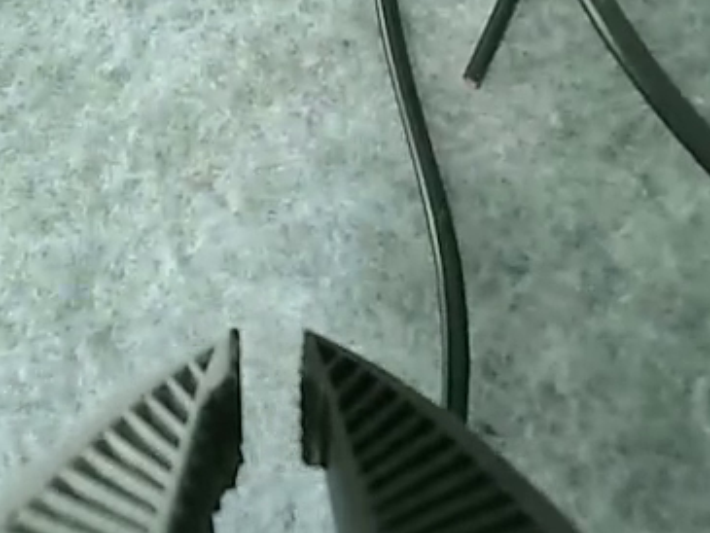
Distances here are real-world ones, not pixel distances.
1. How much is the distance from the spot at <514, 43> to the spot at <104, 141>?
Roughly 8.2 cm in a straight line.
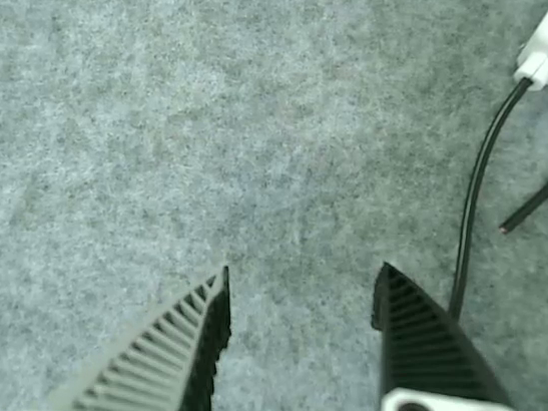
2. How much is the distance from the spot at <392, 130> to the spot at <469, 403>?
Roughly 9.2 cm in a straight line.
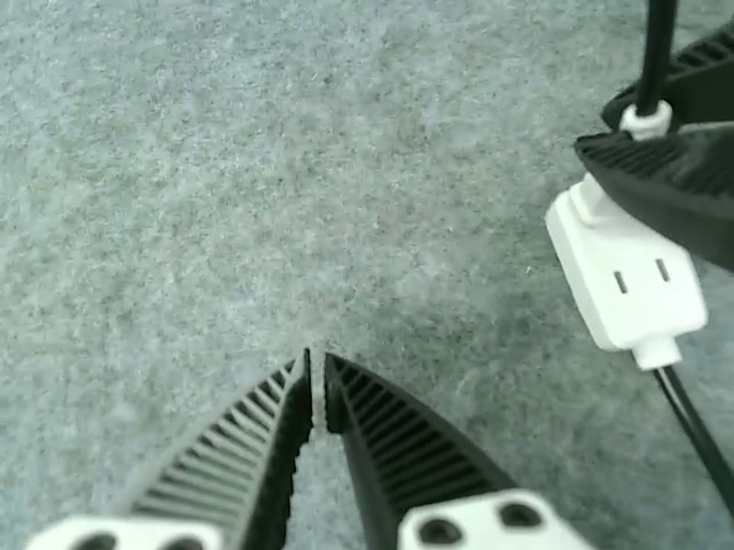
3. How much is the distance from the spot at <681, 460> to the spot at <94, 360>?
Roughly 17.7 cm in a straight line.
